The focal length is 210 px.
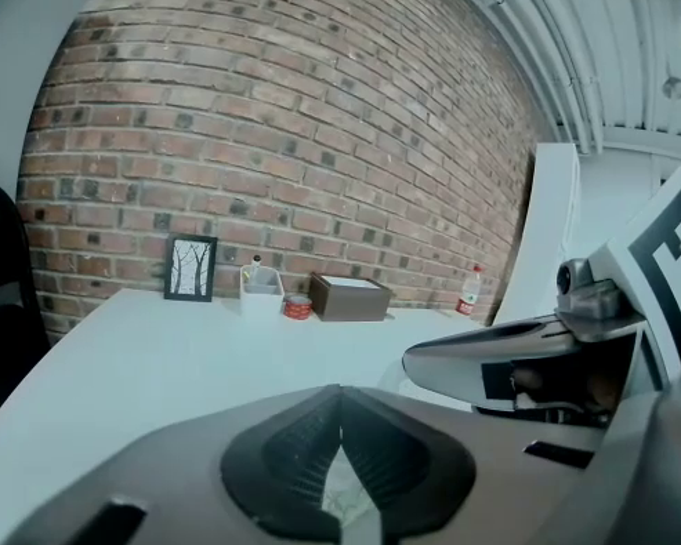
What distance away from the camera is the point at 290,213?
1.698 ft

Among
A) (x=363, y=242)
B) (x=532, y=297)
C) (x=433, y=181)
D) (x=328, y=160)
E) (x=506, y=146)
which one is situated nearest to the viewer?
(x=328, y=160)

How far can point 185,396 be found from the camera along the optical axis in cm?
19.1

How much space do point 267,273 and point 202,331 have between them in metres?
0.226

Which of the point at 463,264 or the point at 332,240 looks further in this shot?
the point at 463,264

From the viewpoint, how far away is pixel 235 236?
1.547ft

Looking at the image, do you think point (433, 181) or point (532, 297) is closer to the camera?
point (433, 181)

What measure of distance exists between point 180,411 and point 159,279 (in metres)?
0.376

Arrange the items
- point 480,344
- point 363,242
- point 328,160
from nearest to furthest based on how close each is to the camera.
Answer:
point 480,344, point 328,160, point 363,242

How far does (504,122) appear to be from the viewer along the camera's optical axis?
0.830 m

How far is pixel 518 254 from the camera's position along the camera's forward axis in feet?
3.481

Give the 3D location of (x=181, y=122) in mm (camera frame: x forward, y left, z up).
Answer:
(342, 351, 342)

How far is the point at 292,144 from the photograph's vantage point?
0.468 m

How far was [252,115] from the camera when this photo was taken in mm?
407

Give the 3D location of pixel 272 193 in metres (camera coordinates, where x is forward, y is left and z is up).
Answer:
(0.484, 0.165, 0.195)

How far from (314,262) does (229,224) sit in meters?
0.243

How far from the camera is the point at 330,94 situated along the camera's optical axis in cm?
46.8

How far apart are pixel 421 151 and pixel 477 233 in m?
0.521

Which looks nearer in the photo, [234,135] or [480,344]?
[480,344]

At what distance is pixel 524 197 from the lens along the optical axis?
109.8cm

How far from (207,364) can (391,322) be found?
48.2 cm

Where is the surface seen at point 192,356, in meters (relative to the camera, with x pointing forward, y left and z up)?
(0.261, 0.224, -0.126)

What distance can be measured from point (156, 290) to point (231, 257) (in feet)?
0.677
